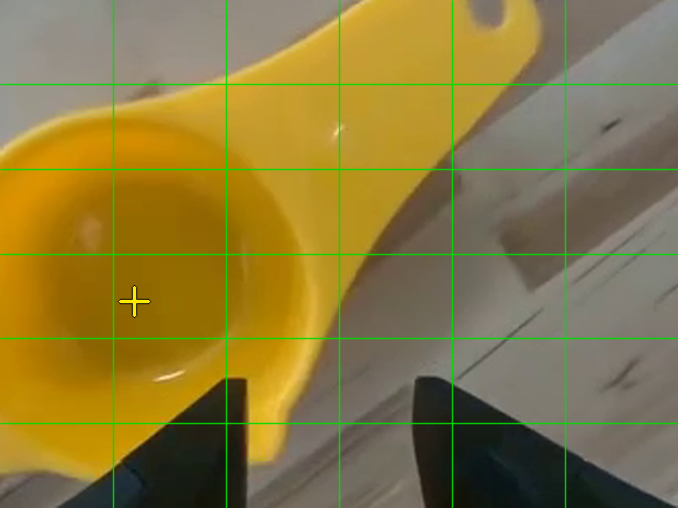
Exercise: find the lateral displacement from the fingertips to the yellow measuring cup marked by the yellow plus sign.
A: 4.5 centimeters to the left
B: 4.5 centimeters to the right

A: 4.5 centimeters to the left

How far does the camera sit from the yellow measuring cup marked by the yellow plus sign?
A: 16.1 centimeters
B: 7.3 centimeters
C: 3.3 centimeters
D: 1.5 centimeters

A: 16.1 centimeters

